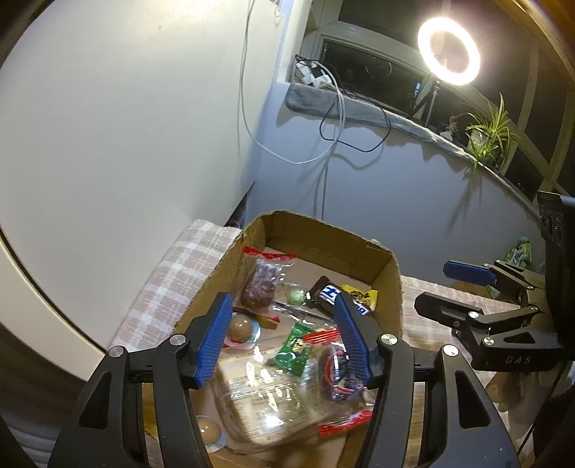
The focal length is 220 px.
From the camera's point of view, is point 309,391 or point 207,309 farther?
point 207,309

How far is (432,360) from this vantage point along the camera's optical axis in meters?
0.062

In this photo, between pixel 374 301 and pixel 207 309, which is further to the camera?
pixel 374 301

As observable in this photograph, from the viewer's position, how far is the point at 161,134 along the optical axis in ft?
0.609

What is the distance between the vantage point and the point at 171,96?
17.2cm

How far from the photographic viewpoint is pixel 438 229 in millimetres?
653

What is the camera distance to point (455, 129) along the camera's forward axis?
34.72 inches

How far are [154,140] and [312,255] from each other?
0.229 meters

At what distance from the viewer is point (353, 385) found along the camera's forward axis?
0.118 metres

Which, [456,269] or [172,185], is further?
[172,185]

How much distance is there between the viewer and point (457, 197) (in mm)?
564

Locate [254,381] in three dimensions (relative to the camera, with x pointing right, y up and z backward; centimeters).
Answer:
(-2.2, -10.5, -13.9)

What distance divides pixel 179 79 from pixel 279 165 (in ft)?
1.614

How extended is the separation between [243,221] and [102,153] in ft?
2.112

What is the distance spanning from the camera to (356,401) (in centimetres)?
11.2

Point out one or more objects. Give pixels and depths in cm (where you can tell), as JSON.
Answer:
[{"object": "clear packet", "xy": [266, 400]}, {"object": "green sweet", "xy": [291, 351], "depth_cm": 15.3}, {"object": "brown egg", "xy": [240, 328], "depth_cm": 19.3}, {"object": "cardboard box", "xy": [390, 288], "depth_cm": 22.1}]

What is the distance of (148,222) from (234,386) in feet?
0.618

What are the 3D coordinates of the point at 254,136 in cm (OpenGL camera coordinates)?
(-7.4, 25.9, -51.7)
